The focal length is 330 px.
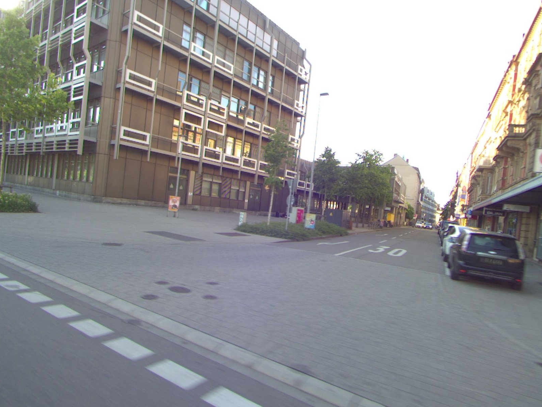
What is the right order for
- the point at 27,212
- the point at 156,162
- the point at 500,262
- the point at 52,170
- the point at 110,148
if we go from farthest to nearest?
1. the point at 52,170
2. the point at 156,162
3. the point at 110,148
4. the point at 27,212
5. the point at 500,262

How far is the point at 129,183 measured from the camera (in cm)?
2662

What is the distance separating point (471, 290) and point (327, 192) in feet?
61.2

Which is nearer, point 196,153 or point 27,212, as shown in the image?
point 27,212

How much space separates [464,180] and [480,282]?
74129mm

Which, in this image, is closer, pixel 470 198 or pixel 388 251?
pixel 388 251

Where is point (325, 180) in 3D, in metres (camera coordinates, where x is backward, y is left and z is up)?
(-25.02, -4.06, 1.66)

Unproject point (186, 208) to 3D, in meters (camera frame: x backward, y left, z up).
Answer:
(-30.87, 7.74, -0.43)

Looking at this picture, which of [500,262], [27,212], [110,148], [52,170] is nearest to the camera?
[500,262]

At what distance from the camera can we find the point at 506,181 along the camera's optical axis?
2747 centimetres

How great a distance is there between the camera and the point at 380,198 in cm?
4635

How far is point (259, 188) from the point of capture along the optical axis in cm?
3849

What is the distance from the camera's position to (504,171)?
27.9 meters

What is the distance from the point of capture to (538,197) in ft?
48.1

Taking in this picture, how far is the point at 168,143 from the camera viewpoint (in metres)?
29.0

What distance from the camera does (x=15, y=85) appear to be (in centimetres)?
1678

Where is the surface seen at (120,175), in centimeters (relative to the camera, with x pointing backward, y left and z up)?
(-2603, 1148, 205)

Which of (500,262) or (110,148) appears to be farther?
(110,148)

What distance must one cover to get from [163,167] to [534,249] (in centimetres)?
2696

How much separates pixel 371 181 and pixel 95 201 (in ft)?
92.0

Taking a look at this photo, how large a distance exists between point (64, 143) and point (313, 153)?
19.1 meters

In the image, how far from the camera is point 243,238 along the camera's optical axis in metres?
14.5

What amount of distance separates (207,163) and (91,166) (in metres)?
9.25
